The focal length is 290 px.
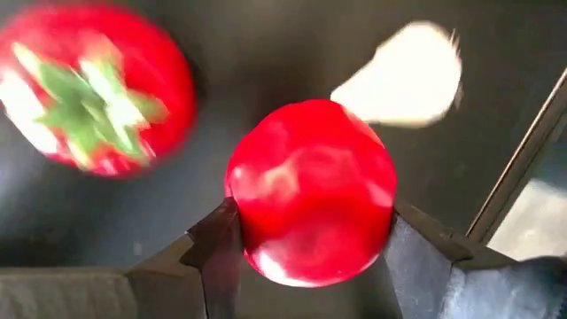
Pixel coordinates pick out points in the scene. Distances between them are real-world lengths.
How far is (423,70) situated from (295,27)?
82 mm

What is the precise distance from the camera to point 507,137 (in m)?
0.20

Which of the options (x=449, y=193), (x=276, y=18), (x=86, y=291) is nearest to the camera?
(x=86, y=291)

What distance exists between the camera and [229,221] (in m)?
0.08

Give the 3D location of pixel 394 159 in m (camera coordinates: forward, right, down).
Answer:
(0.190, 0.072, -0.002)

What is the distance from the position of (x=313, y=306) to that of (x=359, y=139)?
0.18 m

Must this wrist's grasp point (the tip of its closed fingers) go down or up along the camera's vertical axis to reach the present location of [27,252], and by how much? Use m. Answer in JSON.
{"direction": "down", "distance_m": 0.038}

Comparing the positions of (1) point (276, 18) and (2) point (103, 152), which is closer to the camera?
(2) point (103, 152)

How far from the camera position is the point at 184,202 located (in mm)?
182

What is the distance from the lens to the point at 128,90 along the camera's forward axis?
10.5cm

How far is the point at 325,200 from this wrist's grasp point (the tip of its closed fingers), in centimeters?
3.0

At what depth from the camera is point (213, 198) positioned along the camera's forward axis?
0.602 feet

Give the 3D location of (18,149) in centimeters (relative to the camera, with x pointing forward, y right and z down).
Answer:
(15.8, -14.9, -0.7)

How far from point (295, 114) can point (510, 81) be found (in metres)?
0.17

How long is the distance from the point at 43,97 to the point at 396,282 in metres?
0.12

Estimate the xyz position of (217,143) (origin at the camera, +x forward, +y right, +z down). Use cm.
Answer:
(17.1, -4.0, -1.1)

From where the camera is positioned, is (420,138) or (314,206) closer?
(314,206)

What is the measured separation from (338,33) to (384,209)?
11.2 cm

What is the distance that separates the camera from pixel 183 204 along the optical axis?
0.597 ft

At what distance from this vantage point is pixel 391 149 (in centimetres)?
18.7

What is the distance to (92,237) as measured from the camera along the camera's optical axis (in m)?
0.18

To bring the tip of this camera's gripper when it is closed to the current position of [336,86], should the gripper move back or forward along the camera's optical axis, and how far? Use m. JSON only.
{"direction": "forward", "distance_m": 0.059}

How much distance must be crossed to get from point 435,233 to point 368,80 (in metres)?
0.12

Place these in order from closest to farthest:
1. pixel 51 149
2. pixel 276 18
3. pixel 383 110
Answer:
pixel 51 149 → pixel 276 18 → pixel 383 110

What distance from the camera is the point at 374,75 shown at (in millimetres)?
169

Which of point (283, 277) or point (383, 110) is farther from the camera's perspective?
point (383, 110)

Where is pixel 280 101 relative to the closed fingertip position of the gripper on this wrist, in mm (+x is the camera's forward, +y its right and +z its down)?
(58, -13, -54)
